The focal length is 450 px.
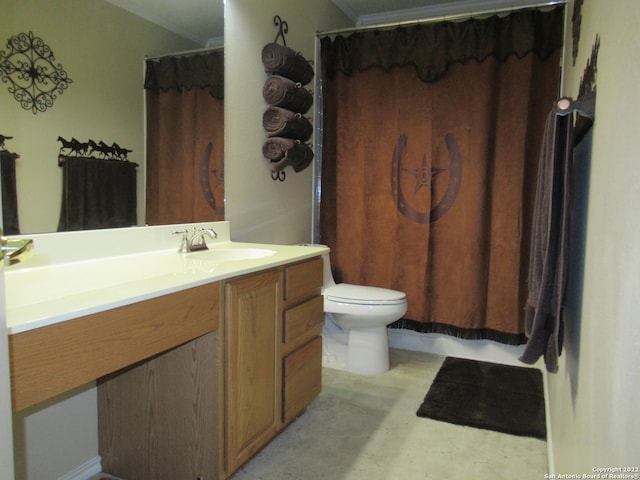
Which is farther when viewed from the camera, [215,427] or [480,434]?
[480,434]

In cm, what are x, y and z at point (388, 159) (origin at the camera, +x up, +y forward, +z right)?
(51, 286, 43)

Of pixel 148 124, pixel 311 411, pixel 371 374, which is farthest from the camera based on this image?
pixel 371 374

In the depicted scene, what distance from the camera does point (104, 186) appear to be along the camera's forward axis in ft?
5.18

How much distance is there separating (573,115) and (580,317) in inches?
22.9

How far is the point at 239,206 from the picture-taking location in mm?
2314

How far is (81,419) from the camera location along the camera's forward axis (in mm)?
1605

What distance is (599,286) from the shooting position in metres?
0.92

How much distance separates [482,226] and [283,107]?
135 centimetres

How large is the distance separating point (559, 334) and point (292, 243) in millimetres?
1821

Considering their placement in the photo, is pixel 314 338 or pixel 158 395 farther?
pixel 314 338

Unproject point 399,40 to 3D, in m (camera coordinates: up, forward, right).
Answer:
(1.22, 2.76, 0.49)

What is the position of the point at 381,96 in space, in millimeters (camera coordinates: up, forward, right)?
(908, 2850, 389)

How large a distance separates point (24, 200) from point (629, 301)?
4.88ft

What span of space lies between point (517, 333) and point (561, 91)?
1.37 meters

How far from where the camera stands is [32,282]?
47.3 inches

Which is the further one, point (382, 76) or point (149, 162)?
point (382, 76)

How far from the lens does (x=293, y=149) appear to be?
2.51 metres

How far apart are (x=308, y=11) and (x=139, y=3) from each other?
144 centimetres

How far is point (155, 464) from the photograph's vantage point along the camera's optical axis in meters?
1.55

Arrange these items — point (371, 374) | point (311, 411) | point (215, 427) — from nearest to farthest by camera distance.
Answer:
point (215, 427) < point (311, 411) < point (371, 374)

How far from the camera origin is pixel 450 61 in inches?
105

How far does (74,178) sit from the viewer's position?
146 centimetres
